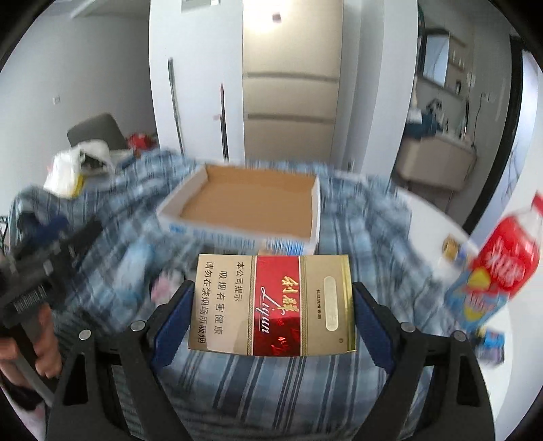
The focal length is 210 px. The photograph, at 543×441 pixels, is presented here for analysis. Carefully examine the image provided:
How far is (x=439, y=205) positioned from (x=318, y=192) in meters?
2.132

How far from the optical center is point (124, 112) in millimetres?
2192

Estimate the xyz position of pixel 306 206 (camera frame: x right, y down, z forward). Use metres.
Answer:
(0.066, -0.038, 0.382)

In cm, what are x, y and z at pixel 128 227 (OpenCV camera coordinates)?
(-26.9, 0.2, 32.8)

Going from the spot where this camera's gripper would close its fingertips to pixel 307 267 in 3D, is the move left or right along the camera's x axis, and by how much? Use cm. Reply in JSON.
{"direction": "right", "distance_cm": 1.9}

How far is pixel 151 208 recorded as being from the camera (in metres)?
0.362

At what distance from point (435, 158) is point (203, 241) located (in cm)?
160.3

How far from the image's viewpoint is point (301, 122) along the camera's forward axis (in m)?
1.053

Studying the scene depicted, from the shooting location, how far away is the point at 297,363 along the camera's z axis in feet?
0.592

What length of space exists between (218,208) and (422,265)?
34.8 cm

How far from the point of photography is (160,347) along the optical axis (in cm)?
6.2

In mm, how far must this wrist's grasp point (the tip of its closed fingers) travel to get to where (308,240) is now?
186

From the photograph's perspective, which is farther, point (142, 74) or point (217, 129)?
point (142, 74)

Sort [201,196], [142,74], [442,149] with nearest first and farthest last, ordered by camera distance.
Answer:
[201,196] → [442,149] → [142,74]

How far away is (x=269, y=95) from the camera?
96.5 cm

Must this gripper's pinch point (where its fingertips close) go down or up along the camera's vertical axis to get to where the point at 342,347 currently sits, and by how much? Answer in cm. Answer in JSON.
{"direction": "down", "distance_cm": 2.5}

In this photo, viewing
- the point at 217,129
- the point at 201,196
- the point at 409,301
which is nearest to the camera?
the point at 409,301

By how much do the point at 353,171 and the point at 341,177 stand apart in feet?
3.848

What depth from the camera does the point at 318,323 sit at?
96 millimetres

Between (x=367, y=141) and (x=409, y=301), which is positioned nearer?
(x=409, y=301)

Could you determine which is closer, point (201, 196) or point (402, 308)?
point (402, 308)

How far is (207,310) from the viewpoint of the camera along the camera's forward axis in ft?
0.326

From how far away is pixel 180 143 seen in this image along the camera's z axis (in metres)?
1.658

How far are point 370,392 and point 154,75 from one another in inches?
83.32

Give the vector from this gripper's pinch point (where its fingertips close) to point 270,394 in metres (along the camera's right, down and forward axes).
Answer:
(-0.002, 0.127, 0.026)

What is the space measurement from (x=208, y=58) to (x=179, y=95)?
41.0 cm

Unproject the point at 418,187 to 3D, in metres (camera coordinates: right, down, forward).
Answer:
(1.502, -0.401, 1.708)
